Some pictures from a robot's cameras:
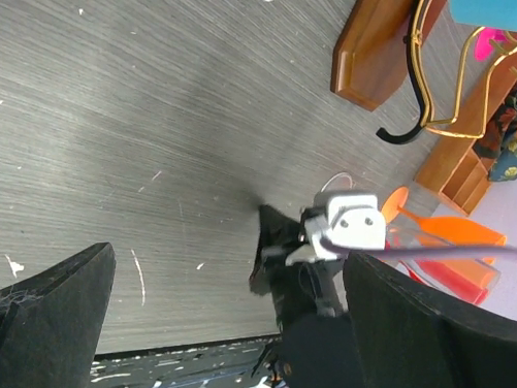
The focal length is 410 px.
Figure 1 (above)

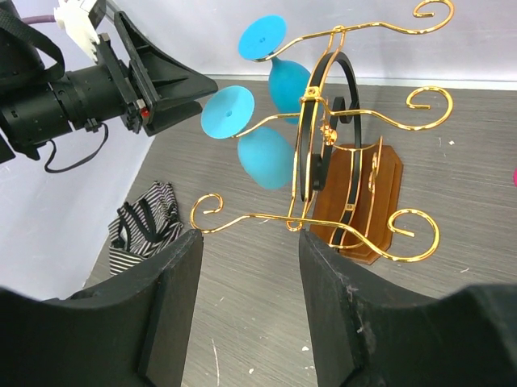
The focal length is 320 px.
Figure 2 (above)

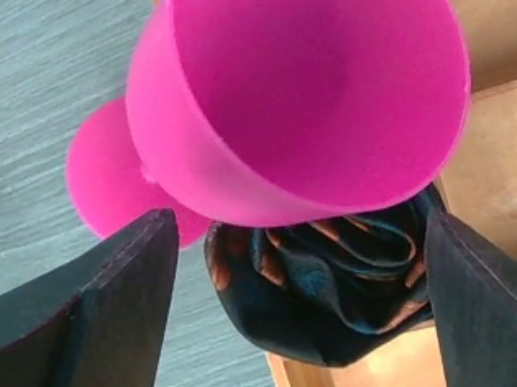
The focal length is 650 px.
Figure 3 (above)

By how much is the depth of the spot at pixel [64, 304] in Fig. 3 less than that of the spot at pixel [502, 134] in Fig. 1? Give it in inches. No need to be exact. 22
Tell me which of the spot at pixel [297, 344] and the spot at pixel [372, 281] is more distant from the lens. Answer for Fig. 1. spot at pixel [297, 344]
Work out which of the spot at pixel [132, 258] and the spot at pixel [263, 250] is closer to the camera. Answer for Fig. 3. spot at pixel [132, 258]
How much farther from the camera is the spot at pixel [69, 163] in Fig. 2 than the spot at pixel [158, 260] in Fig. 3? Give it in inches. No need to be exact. 25
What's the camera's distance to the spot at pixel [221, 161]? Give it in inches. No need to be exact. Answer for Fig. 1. 15
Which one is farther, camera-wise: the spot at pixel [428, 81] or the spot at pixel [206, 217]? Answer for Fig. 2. spot at pixel [206, 217]
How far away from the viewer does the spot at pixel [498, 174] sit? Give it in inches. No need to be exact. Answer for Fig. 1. 32
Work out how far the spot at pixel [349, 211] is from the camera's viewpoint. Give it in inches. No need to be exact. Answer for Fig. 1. 11
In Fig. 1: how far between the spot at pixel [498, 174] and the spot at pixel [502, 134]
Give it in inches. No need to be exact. 7
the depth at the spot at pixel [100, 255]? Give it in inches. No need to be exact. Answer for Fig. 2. 33
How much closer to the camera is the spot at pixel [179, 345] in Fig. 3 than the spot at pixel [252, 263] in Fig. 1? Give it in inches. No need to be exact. 6
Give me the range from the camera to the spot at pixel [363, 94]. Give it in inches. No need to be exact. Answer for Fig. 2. 25
